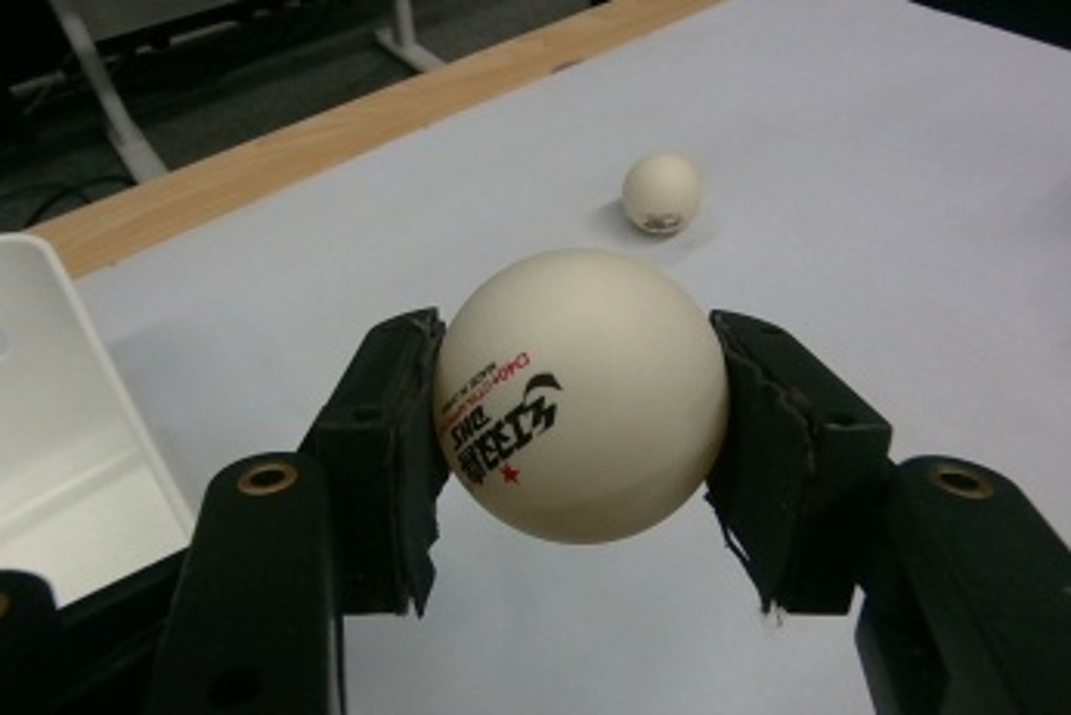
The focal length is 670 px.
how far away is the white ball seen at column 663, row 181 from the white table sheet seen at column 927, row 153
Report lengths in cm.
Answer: It's about 19 cm.
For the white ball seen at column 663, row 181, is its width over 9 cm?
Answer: no
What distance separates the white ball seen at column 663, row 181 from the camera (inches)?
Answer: Around 13 in.
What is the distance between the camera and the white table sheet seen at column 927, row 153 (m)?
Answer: It's about 0.40 m away.
